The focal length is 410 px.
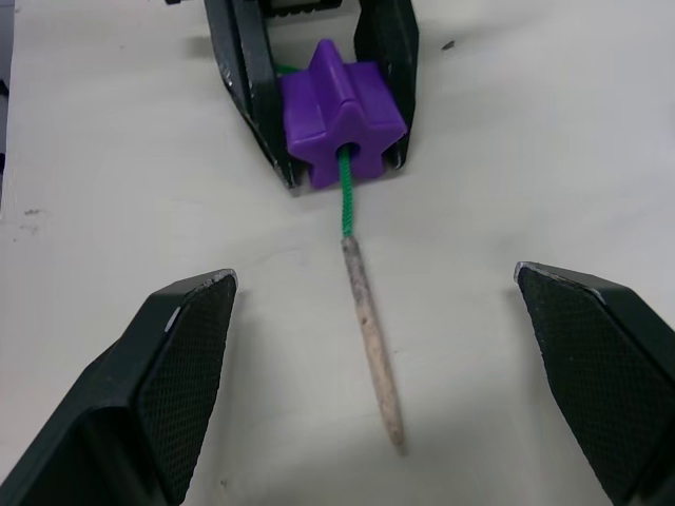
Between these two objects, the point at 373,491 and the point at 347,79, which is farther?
the point at 347,79

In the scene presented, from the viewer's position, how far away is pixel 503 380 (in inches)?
3.89

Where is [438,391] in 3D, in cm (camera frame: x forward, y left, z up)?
(9.7, -2.4, -3.4)

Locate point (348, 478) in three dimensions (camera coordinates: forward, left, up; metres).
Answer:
(0.088, -0.002, -0.049)

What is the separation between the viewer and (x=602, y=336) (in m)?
0.07

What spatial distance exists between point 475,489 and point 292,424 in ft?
0.14

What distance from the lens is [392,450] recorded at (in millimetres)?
91

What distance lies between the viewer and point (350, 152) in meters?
0.12

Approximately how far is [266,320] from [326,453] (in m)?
0.03

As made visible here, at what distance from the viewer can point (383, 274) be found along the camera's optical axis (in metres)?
0.11

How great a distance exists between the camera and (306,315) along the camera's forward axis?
4.17 inches

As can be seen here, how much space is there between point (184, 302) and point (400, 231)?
0.217 feet

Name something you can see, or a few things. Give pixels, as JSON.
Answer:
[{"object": "lace", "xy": [346, 206]}]

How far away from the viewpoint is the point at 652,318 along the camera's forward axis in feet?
0.22

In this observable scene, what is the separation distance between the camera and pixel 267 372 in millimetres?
99

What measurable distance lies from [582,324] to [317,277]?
0.204 ft

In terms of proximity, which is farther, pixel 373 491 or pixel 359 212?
pixel 359 212

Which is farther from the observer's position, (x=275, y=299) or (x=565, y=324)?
(x=275, y=299)
